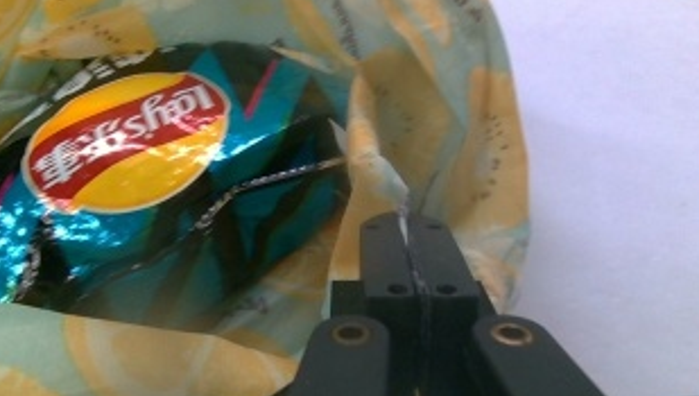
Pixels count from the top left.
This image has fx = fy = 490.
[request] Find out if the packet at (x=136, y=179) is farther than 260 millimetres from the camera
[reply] no
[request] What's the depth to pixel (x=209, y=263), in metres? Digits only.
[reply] 0.156
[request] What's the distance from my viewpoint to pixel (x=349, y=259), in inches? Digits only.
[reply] 4.6
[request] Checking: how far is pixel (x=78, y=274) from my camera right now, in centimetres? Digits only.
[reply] 14.1
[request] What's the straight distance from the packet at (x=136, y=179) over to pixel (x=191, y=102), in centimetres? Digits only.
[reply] 3.3
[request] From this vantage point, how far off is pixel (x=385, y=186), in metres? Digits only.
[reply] 0.115
